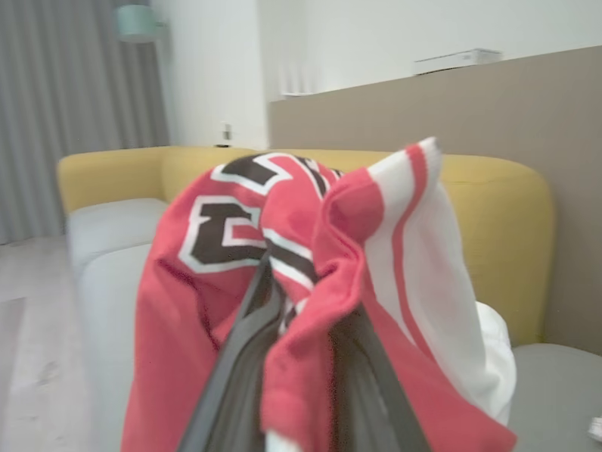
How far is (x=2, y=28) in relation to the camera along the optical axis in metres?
2.705

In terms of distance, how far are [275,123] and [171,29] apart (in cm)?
174.1

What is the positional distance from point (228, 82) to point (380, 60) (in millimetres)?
967

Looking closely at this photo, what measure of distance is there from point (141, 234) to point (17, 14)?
2.506 metres

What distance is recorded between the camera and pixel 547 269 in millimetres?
812

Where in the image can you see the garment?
[194,309]

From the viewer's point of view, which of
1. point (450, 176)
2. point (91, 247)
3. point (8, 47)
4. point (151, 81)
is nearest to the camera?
point (450, 176)

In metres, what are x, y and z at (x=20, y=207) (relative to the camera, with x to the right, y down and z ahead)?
(-2.280, -0.155, 2.955)

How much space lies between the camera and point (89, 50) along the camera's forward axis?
305.0 centimetres

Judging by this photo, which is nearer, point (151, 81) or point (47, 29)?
point (47, 29)

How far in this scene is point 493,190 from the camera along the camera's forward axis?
0.688 metres

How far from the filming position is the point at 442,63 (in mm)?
1023

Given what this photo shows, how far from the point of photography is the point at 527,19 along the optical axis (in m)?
1.052

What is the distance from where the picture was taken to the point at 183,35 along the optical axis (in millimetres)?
2666

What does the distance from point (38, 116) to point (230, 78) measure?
1.888 m

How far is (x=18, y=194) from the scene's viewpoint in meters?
2.932

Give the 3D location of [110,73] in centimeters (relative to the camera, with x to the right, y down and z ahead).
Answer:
(-164.1, -131.0, 316.4)

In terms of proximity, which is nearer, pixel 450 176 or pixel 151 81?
pixel 450 176
